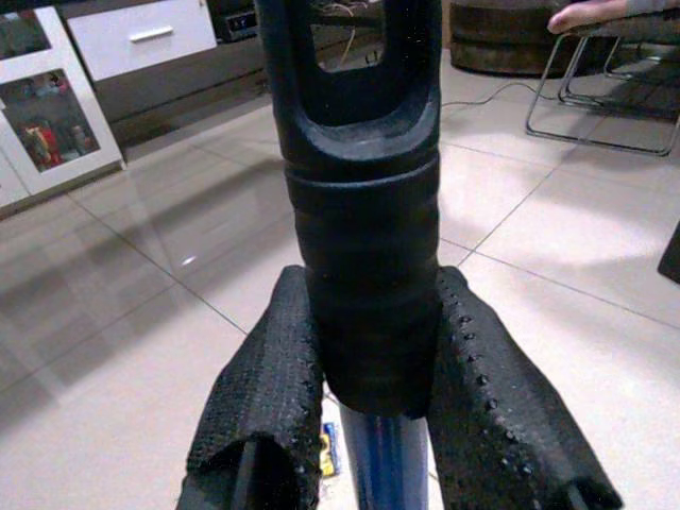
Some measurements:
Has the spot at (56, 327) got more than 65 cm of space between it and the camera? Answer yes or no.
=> yes
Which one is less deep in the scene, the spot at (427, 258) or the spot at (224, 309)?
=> spot at (427, 258)
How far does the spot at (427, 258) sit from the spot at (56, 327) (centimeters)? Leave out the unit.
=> 117.7
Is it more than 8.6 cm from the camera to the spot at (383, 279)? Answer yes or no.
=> no
